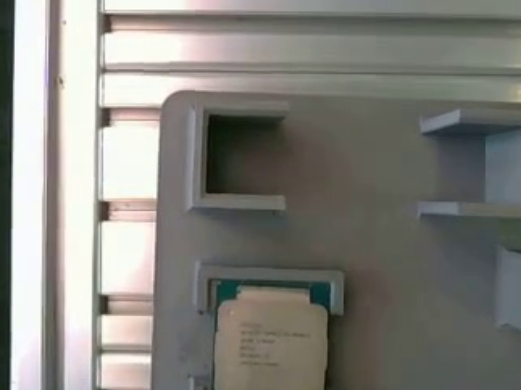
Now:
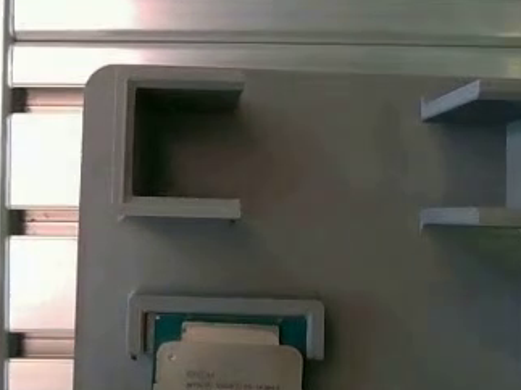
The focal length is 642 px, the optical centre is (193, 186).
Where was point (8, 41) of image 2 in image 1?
[100, 71]
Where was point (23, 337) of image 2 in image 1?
[109, 300]
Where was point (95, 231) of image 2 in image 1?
[170, 218]
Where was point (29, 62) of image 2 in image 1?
[116, 87]
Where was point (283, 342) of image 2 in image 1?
[313, 301]
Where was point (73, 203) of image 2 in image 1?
[150, 196]
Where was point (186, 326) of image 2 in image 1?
[240, 289]
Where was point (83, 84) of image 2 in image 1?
[159, 105]
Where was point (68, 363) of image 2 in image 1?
[148, 318]
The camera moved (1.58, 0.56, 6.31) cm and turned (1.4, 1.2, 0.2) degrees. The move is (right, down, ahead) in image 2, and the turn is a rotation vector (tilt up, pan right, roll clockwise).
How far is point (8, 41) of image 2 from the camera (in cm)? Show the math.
Same point in image 1: (100, 71)
Lens distortion: small
Corrected for the turn = (100, 71) rotated by (-1.4, -1.2, -0.2) degrees = (86, 87)
Parallax in x = 86 - 8 = 78 px
Pixels from centre = 86 - 193 = -107 px
Depth = (focal length * move right - pixels from centre * move ahead) / parallax = (642 * 1.58 - (-107) * 6.31) / 78 = (1014.36 - (-675.17)) / 78 = 1689.53 / 78 = 21.7 cm
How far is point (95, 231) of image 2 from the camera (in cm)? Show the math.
Same point in image 1: (170, 218)
Lens distortion: small
Corrected for the turn = (170, 218) rotated by (-1.4, -1.2, -0.2) degrees = (157, 234)
Parallax in x = 157 - 95 = 62 px
Pixels from centre = 157 - 193 = -36 px
Depth = (focal length * move right - pixels from centre * move ahead) / parallax = (642 * 1.58 - (-36) * 6.31) / 62 = (1014.36 - (-227.16)) / 62 = 1241.52 / 62 = 20.0 cm
